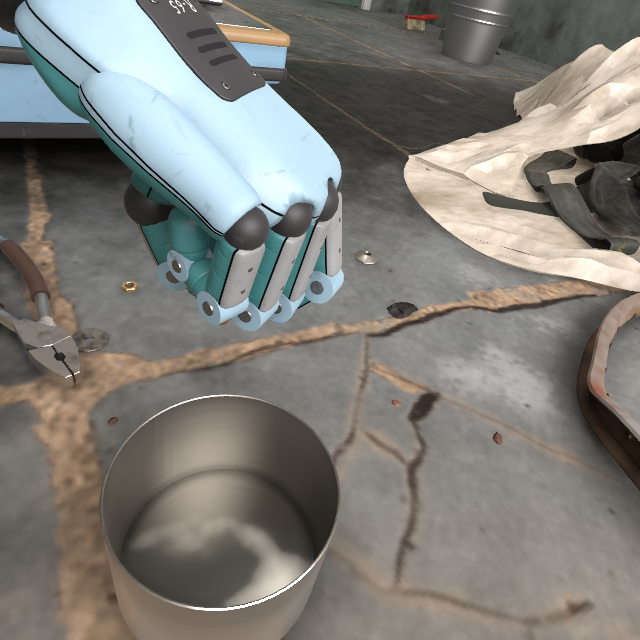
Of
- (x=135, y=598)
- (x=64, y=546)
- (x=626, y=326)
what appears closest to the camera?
(x=135, y=598)

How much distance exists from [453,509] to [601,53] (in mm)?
1261

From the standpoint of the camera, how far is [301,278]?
0.633 ft

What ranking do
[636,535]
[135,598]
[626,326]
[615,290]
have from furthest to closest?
[615,290]
[626,326]
[636,535]
[135,598]

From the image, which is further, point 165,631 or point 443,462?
point 443,462

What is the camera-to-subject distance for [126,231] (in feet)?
1.593

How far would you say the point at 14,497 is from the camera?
25.8 centimetres

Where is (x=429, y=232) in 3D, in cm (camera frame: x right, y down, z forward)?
(14.2, -11.3, 61.0)

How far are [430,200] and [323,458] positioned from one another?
0.541m

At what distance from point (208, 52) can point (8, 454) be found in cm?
25.4

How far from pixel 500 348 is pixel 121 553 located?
0.350m

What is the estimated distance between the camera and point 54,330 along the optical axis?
343mm

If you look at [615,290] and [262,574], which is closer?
[262,574]

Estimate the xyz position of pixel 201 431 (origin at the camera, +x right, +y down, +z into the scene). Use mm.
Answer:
(-66, 62, 262)

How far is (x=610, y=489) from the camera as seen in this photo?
13.19 inches

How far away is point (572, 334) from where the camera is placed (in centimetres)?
48.2

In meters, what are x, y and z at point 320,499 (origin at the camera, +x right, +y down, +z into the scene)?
(0.000, 0.094, 0.248)

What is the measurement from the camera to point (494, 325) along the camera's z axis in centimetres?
47.0

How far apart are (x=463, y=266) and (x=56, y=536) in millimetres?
469

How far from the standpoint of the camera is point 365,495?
0.974 feet

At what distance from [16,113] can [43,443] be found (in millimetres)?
404

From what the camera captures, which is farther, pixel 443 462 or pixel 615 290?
pixel 615 290

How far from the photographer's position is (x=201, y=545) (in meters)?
0.253
